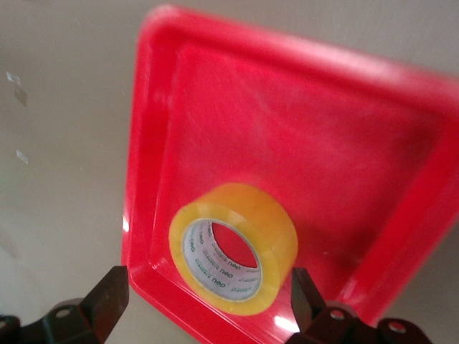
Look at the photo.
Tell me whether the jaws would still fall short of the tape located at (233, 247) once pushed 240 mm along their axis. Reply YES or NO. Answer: NO.
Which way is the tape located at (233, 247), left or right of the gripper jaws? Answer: My answer: right.
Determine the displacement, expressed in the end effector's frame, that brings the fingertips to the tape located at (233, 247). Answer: Go 14 mm to the right, 34 mm down and 128 mm forward.
